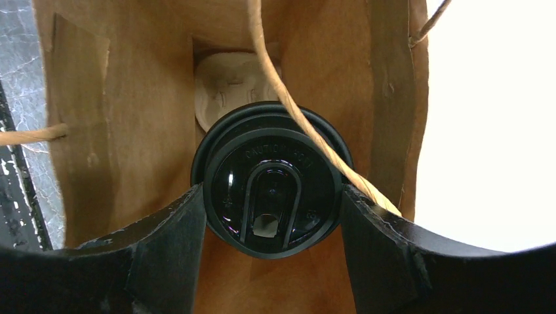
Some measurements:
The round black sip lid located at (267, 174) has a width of 7 centimetres.
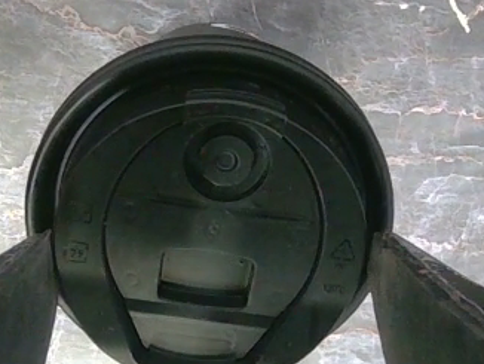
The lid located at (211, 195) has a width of 9 centimetres.
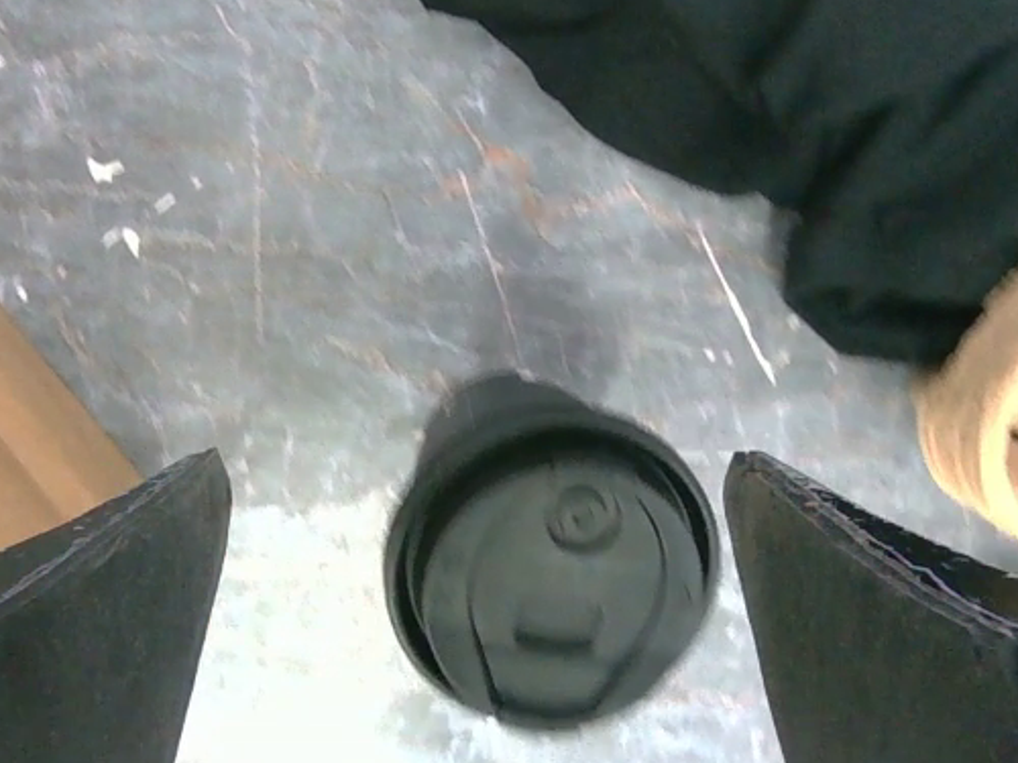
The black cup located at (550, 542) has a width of 8 centimetres.
